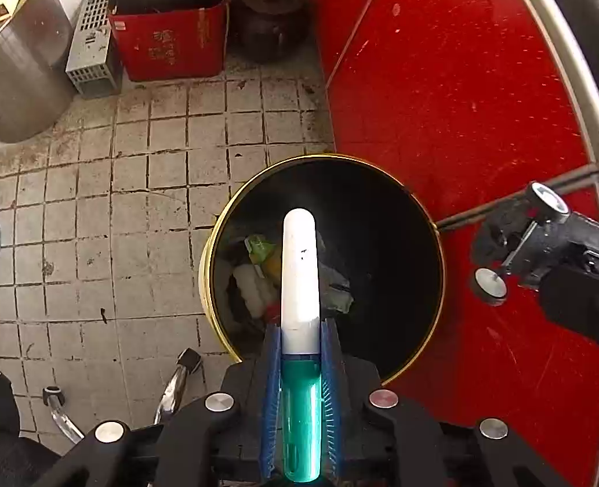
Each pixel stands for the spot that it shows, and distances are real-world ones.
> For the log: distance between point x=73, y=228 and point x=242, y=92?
56 cm
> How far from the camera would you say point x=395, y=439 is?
6 cm
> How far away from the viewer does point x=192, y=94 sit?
85 cm
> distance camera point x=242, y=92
87 cm
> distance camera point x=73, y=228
76 cm
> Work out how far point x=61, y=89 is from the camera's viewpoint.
72 cm
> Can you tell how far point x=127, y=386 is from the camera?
72 cm
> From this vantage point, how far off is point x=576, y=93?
17 cm
